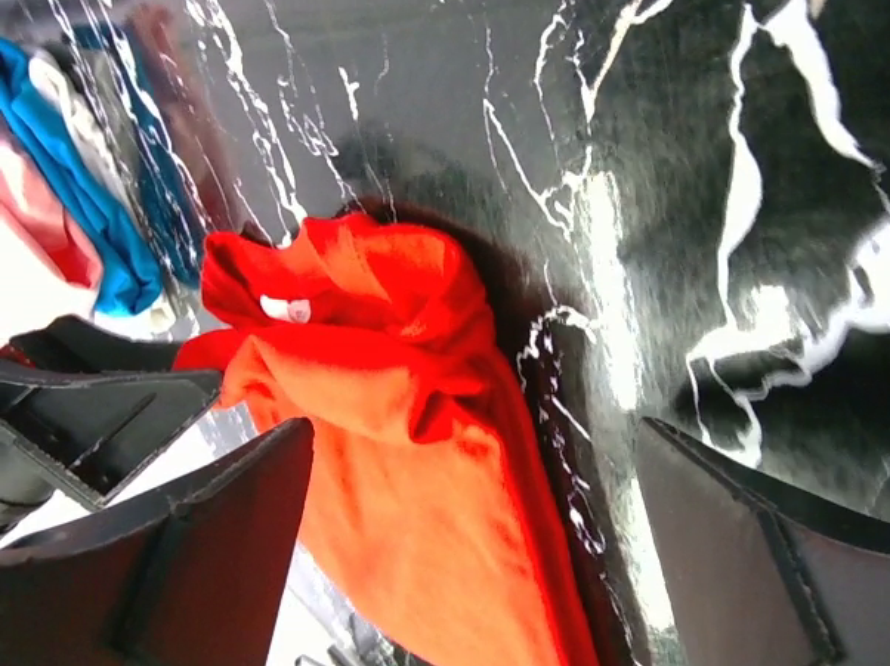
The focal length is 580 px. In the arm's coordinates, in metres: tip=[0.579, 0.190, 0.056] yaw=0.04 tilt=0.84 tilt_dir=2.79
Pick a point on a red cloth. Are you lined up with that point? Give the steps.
Red cloth: at (432, 523)
Going straight down, the gripper lands at: (567, 367)
Gap right in the picture: about -0.042 m
Gap up in the picture: about -0.085 m
Picture right, in the arm's axes = (cos(yaw), sin(yaw)) = (cos(0.04), sin(0.04)) = (0.999, 0.040)
Picture up, in the arm's axes = (-sin(yaw), cos(yaw)) = (-0.040, 0.999)
Move = gap right * picture right + gap up * picture up = -0.042 * (0.999, 0.040) + (-0.085) * (-0.040, 0.999) = (-0.039, -0.087) m
Target = tip + move = (0.579, 0.190) + (-0.039, -0.087) = (0.540, 0.103) m
Distance to move = sqrt((-0.039)^2 + (-0.087)^2) = 0.095 m
Lined up (within 0.02 m)? 0.095 >= 0.02, so no
